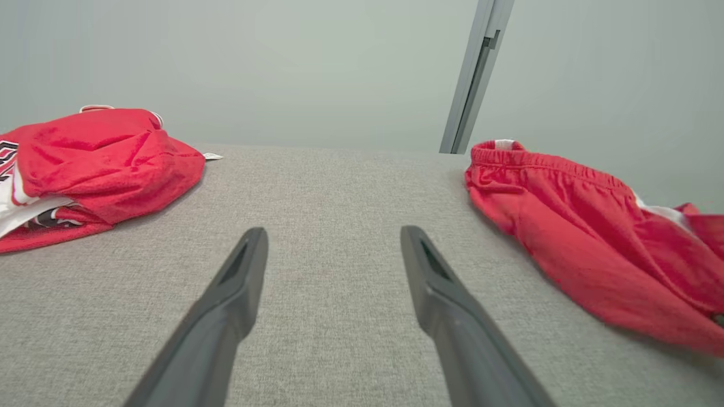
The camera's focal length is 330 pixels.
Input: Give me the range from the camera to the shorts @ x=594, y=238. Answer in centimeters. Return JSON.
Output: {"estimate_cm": 24.1}
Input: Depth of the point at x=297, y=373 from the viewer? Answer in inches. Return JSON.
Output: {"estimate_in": 6.8}
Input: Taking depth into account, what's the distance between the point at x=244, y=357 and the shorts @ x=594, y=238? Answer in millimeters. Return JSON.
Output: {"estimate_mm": 244}
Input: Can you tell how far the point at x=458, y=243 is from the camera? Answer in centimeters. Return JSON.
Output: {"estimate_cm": 27.5}
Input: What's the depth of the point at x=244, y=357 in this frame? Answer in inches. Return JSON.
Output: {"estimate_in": 6.9}
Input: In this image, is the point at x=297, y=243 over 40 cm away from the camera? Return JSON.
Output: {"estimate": false}
